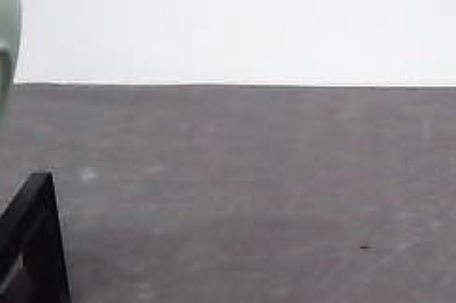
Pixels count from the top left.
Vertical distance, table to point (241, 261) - 0.0 cm.
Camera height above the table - 22.6 cm.
